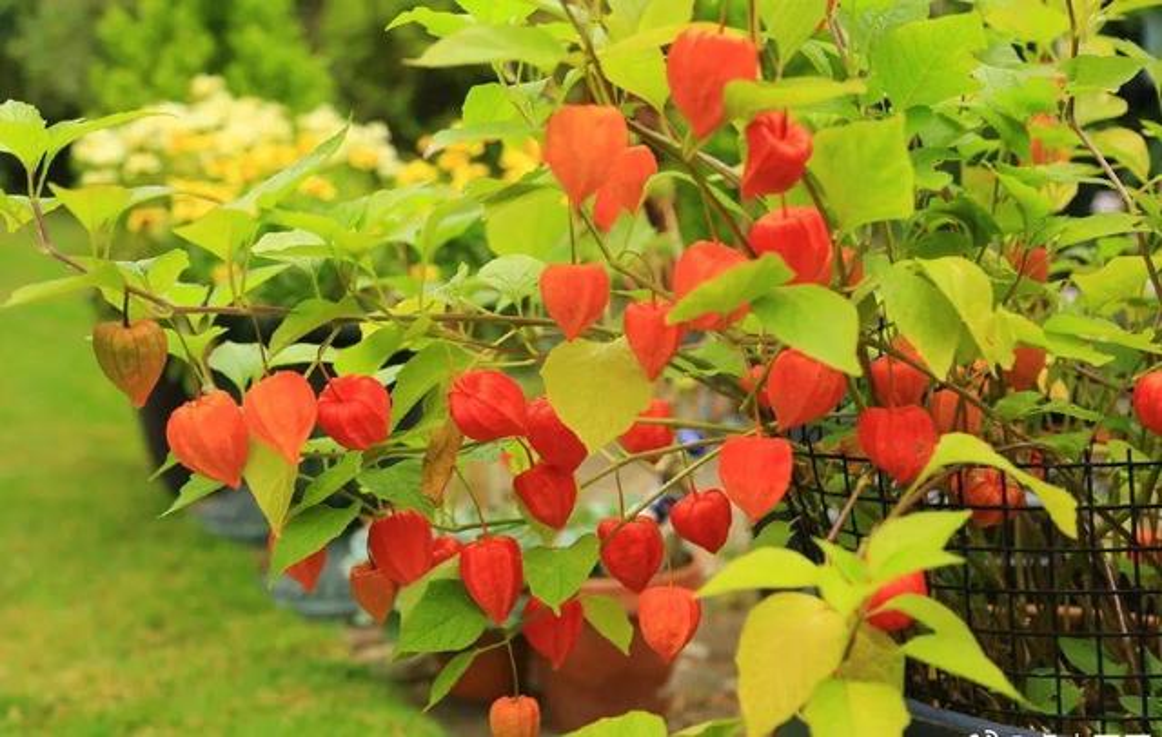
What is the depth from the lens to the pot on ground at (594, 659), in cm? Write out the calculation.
Edge pixels: (696, 563), (551, 729)
True span across the line of sight ≈ 32.4 cm
Apparent span = √((696 - 551)² + (729 - 563)²) = 220 px
Focal length ≈ 1780 px
Distance = focal length · true span / apparent span = 1780 · 32.4 / 220 = 262.1 cm
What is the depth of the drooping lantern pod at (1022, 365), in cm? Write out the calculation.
Edge pixels: (1035, 346), (1015, 390)
True span across the line of sight ≈ 2.9 cm
Apparent span = √((1035 - 1015)² + (390 - 346)²) = 48 px
Distance = focal length · true span / apparent span = 1780 · 2.9 / 48 = 107.5 cm
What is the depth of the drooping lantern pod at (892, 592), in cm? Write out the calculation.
Edge pixels: (872, 594), (928, 594)
True span across the line of sight ≈ 2.4 cm
Apparent span = 928 - 872 = 56 px
Distance = focal length · true span / apparent span = 1780 · 2.4 / 56 = 76.3 cm
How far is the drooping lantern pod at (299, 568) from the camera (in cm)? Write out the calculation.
Edge pixels: (324, 547), (302, 590)
True span across the line of sight ≈ 2.7 cm
Apparent span = √((324 - 302)² + (590 - 547)²) = 48 px
Distance = focal length · true span / apparent span = 1780 · 2.7 / 48 = 100.1 cm
